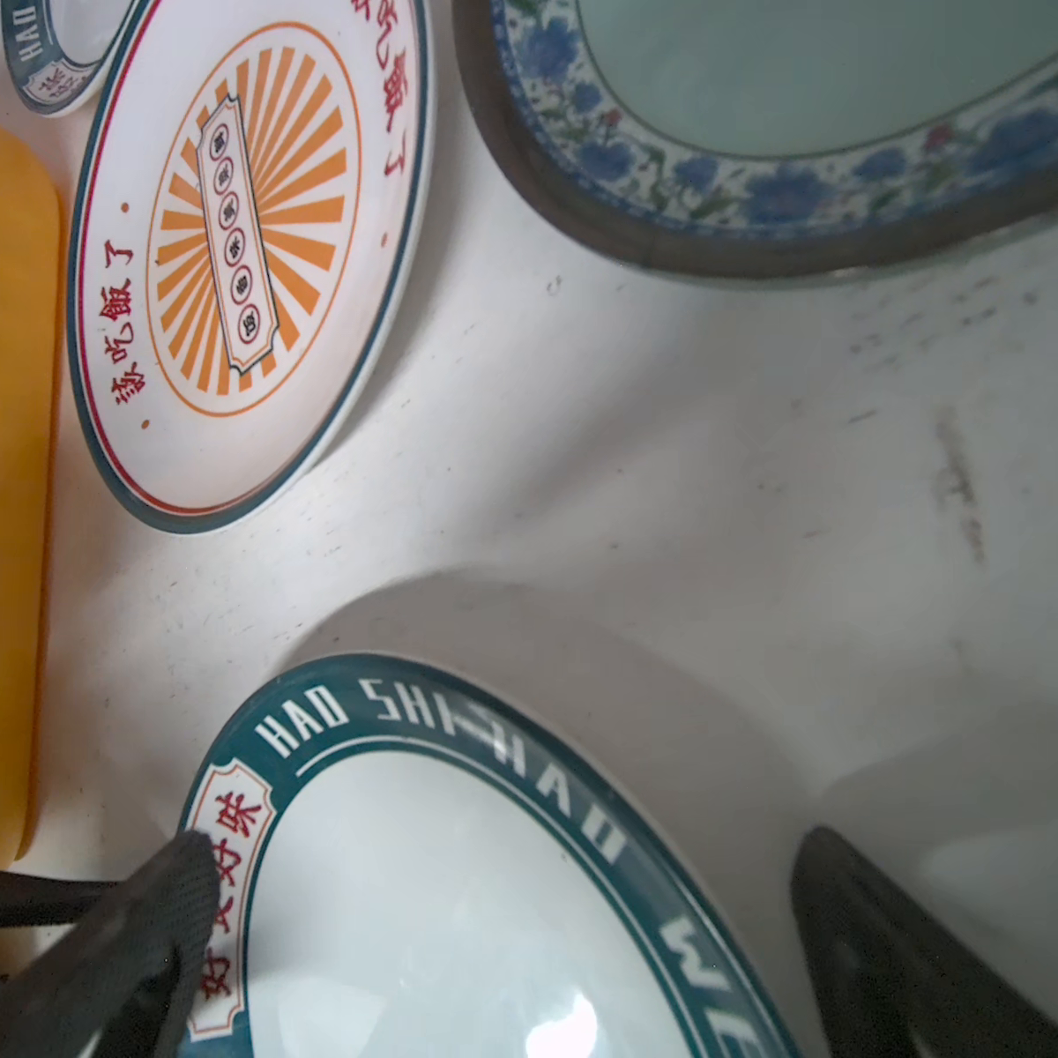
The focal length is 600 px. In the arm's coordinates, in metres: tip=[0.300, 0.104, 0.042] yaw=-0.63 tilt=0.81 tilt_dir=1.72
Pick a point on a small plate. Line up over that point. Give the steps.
Small plate: at (460, 905)
Spot straight below the gripper: (556, 822)
Offset right in the image ≈ -0.028 m
Offset up in the image ≈ -0.024 m
Image right, in the arm's axes = (cos(yaw), sin(yaw)) = (cos(-0.63), sin(-0.63)) = (0.808, -0.589)
Image up, in the arm's axes = (-sin(yaw), cos(yaw)) = (0.589, 0.808)
Move = offset right × image right + offset up × image up = -0.028 × (0.808, -0.589) + (-0.024) × (0.589, 0.808) = (-0.037, -0.003) m
Goal = tip + move = (0.300, 0.104) + (-0.037, -0.003) = (0.263, 0.101) m
Length of the move = √((-0.037)² + (-0.003)²) = 0.037 m
Already lined up (within 0.02 m)? 0.037 ≥ 0.02, so no
